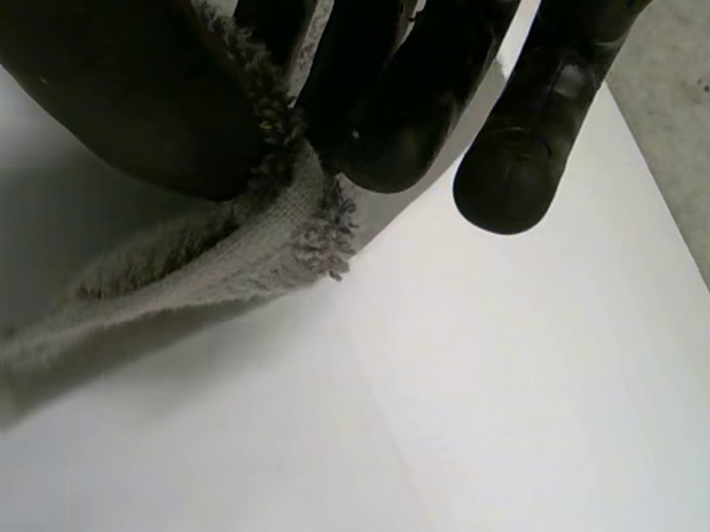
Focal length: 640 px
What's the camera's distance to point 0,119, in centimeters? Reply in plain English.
The camera sees point 0,119 at a depth of 17.0 cm.
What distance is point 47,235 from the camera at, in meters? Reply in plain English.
In this image, the depth of point 47,235 is roughly 0.169 m.
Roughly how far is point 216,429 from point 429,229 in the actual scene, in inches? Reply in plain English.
A straight line from point 216,429 to point 429,229 would be 6.5 in long.
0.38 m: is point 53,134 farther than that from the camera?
no
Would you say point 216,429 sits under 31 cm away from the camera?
yes
